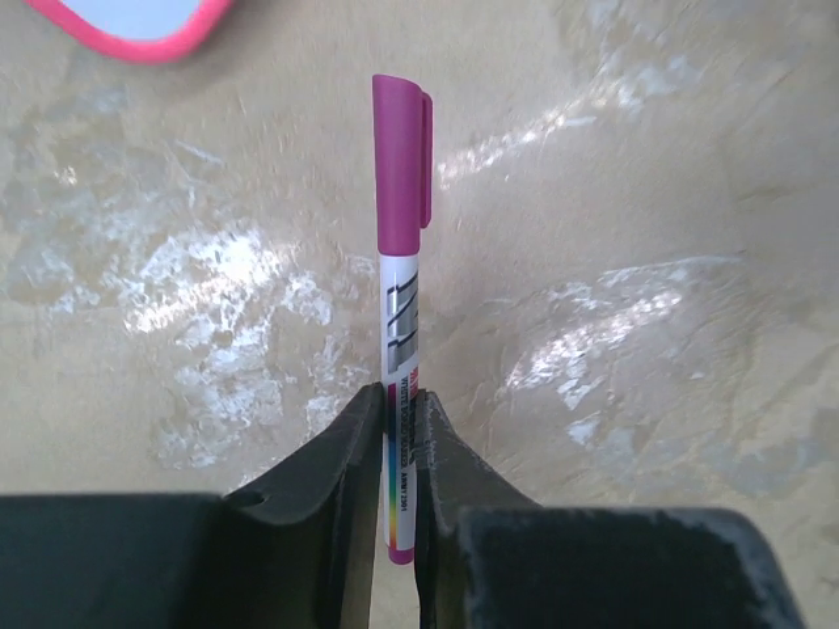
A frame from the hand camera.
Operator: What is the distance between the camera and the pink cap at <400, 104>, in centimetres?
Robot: The pink cap at <400, 104> sits about 11.6 centimetres away.
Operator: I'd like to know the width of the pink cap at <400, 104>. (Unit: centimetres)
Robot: Best guess: 1.4 centimetres.
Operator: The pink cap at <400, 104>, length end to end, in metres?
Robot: Estimated 0.040 metres.
